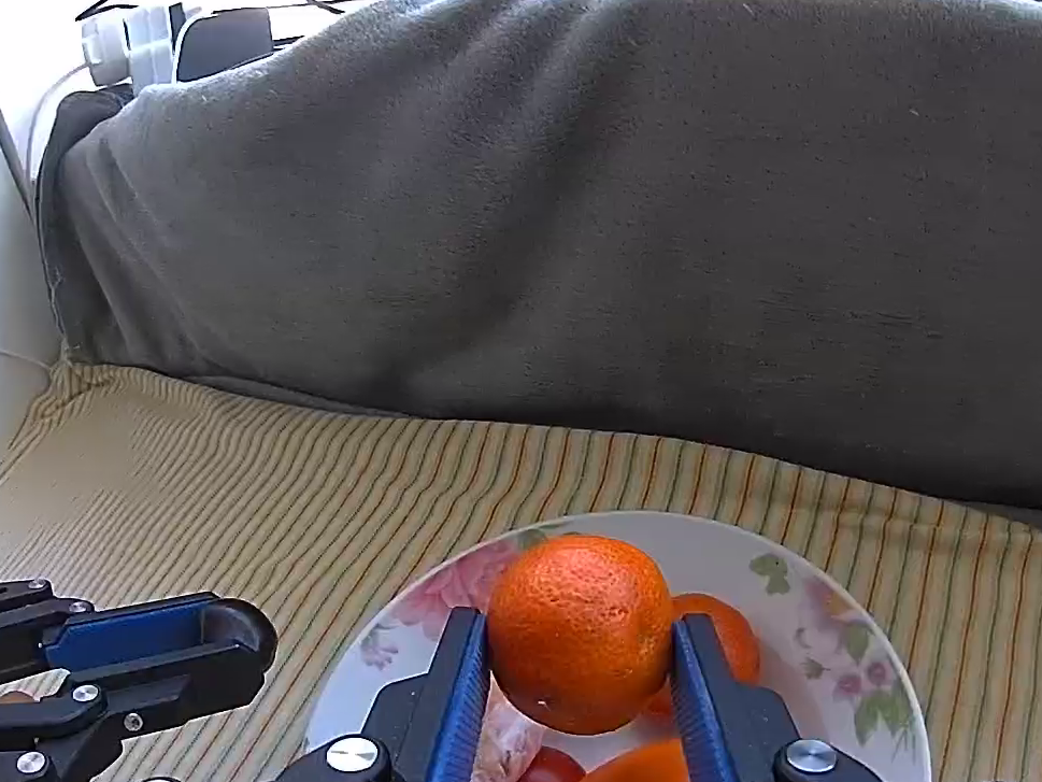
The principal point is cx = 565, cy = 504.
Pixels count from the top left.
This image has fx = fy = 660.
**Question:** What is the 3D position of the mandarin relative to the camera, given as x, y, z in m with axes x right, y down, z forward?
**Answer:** 0.001, 0.027, 0.106

